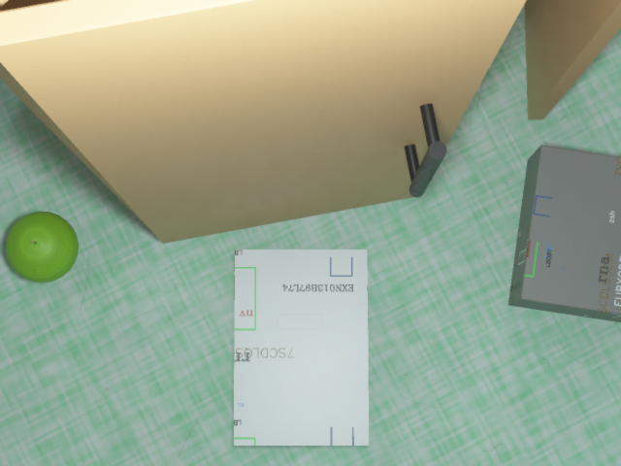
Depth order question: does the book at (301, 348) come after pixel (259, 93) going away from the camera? Yes
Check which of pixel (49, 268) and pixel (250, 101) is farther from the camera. Pixel (49, 268)
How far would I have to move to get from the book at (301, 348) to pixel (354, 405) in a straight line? 68 mm
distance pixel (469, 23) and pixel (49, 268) 590 mm
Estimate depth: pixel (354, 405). 1130 mm
